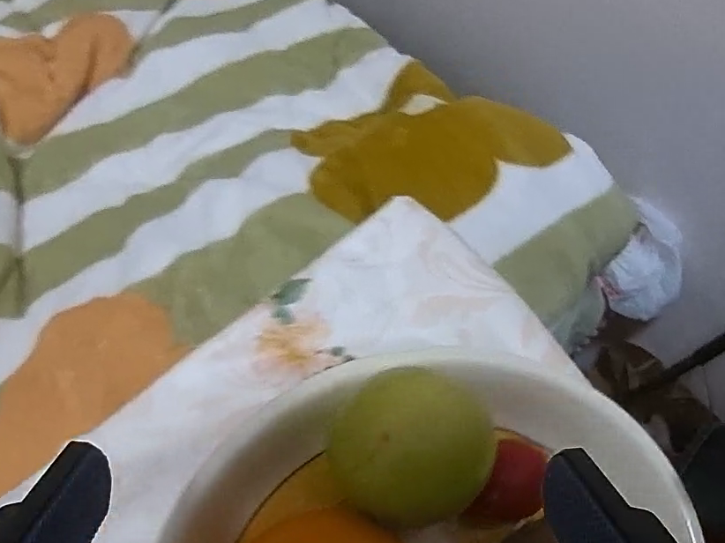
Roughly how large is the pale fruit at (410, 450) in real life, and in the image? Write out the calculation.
Physical size ≈ 4.7 cm
Opposite edges: (365, 511), (460, 384)
Size in pixels = √((460 - 365)² + (511 - 384)²) = 159 px
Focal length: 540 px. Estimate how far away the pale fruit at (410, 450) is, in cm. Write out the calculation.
Distance from the camera = focal length · physical size / size in pixels = 540 · 4.7 / 159 = 16.0 cm
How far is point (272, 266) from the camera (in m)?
0.39
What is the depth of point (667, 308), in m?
0.66
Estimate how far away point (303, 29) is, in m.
0.62
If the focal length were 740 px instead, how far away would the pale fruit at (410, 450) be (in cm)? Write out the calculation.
Distance from the camera = focal length · physical size / size in pixels = 740 · 4.7 / 159 = 21.9 cm
